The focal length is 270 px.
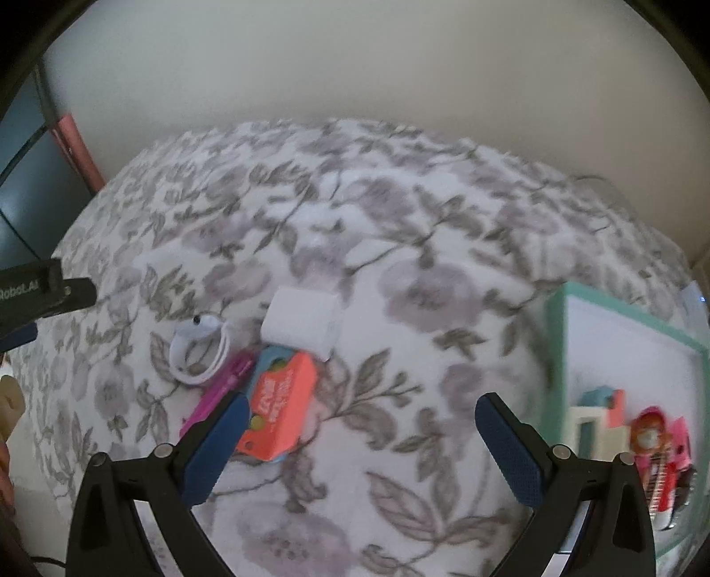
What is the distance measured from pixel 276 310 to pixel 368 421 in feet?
0.295

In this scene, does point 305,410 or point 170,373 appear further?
point 170,373

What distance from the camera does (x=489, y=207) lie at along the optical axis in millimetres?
236

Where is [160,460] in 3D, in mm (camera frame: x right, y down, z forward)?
(-59, 44, 56)

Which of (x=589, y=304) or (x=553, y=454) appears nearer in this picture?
(x=553, y=454)

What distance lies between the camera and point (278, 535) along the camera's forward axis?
12.2 cm

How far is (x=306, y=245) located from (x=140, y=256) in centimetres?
19.7

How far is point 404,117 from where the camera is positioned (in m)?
0.341

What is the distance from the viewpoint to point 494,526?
11.6 cm

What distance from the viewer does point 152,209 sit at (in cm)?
29.0

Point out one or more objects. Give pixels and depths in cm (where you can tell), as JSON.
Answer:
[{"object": "teal-rimmed white tray", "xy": [558, 337], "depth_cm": 15.2}, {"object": "orange-and-blue box", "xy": [279, 406], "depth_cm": 14.3}, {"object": "white box", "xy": [303, 321], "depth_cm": 16.2}, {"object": "magenta pen-like stick", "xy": [220, 389]}, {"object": "white ring-shaped band", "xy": [197, 351]}]

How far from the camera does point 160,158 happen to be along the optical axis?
0.387m

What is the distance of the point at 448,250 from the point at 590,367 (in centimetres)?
15.4

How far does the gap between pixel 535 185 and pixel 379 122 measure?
0.240 meters

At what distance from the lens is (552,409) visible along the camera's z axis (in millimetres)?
135

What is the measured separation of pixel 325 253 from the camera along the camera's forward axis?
215mm

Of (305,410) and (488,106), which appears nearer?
(305,410)

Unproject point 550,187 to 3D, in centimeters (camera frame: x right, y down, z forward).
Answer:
(24.1, -16.0, 25.7)
